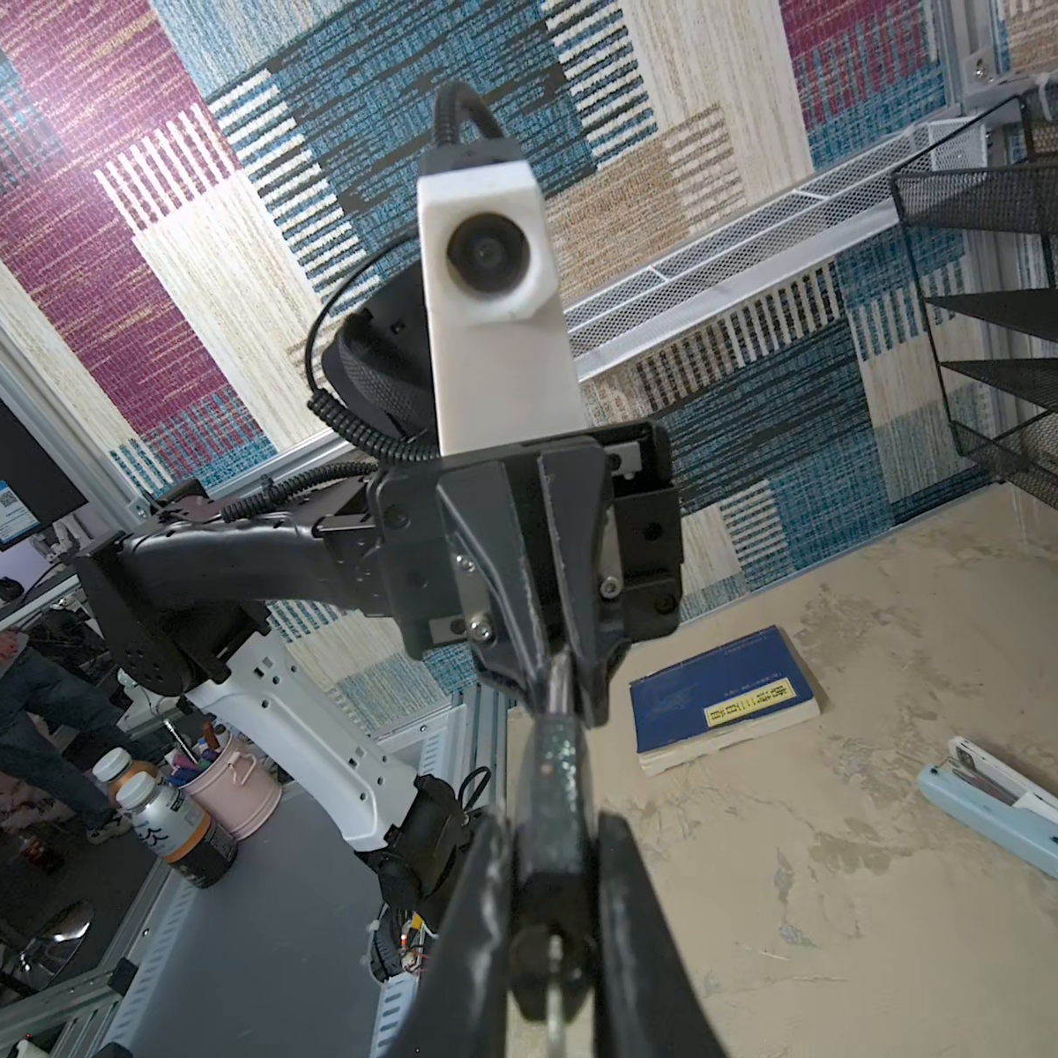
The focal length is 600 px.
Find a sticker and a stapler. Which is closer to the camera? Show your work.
Sticker: at (776, 692), depth ≈ 60.6 cm
Stapler: at (976, 787), depth ≈ 44.0 cm
Comparison: 44.0 < 60.6
Closer to the camera: stapler
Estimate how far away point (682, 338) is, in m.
0.697
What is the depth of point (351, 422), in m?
0.282
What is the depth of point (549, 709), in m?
0.115
